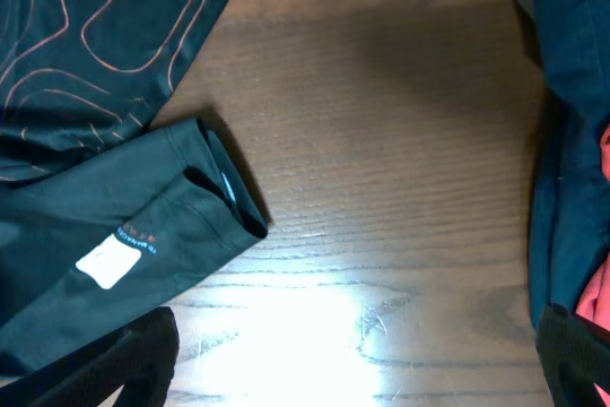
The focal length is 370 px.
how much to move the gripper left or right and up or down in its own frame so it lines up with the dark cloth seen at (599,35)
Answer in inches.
right by 4.7, up by 2.8
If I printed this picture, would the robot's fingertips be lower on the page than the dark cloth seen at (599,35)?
yes
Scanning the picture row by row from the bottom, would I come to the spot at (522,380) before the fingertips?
yes
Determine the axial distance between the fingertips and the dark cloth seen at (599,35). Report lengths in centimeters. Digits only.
12.6
